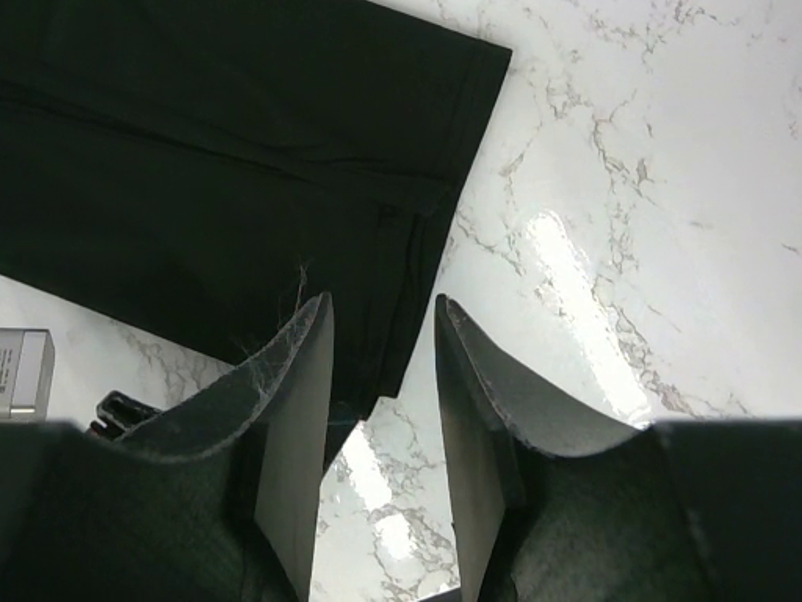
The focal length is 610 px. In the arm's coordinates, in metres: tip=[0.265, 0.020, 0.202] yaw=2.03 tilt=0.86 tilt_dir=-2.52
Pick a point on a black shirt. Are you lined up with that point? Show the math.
Black shirt: at (126, 132)
Going straight down, the gripper lands at: (449, 258)
Gap right in the picture ≈ -0.190 m
Gap up in the picture ≈ 0.073 m
Picture right, in the arm's axes = (cos(yaw), sin(yaw)) = (cos(2.03), sin(2.03)) = (-0.443, 0.896)
Picture up, in the arm's axes = (-sin(yaw), cos(yaw)) = (-0.896, -0.443)
Move = gap right × picture right + gap up × picture up = -0.190 × (-0.443, 0.896) + 0.073 × (-0.896, -0.443) = (0.019, -0.203) m
Target = tip + move = (0.265, 0.020) + (0.019, -0.203) = (0.284, -0.183) m
Distance to move = √(0.019² + (-0.203)²) = 0.204 m
Lined up (within 0.02 m)? 0.204 ≥ 0.02, so no
